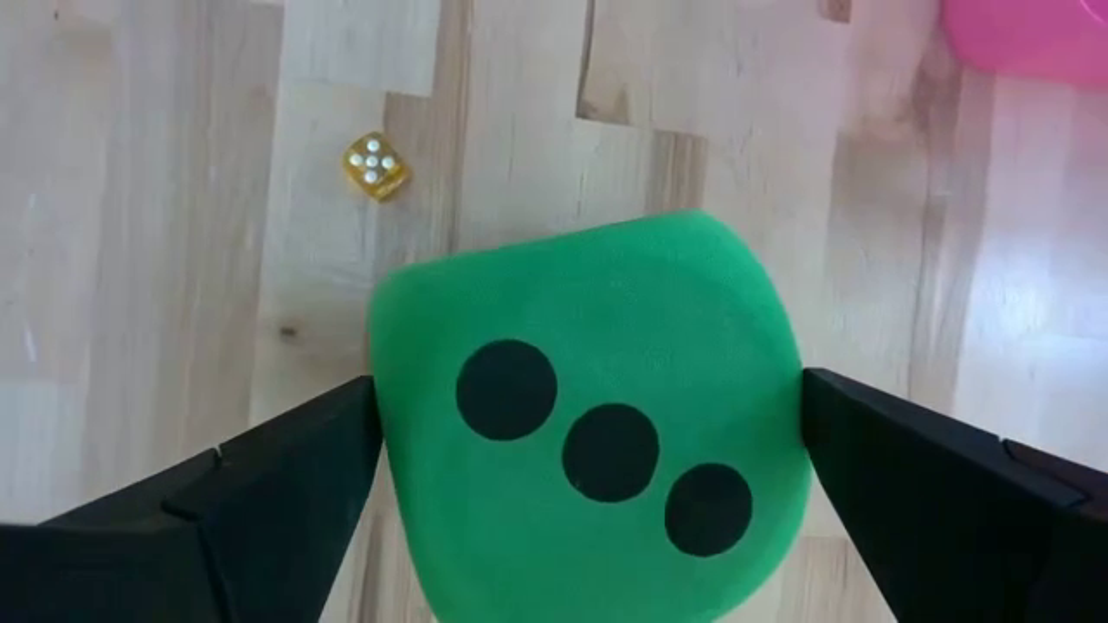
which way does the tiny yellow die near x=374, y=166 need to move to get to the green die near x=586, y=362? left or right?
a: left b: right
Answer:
b: right
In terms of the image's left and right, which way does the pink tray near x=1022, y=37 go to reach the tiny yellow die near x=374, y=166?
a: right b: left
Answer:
b: left
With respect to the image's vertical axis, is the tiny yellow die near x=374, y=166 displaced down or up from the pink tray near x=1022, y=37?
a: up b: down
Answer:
b: down
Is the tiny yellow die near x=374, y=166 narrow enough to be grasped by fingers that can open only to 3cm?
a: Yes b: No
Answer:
a: Yes
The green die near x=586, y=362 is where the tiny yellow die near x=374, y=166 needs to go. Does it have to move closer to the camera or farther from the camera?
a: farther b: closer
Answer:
b: closer
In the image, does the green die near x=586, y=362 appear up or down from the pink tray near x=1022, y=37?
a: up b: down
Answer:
b: down
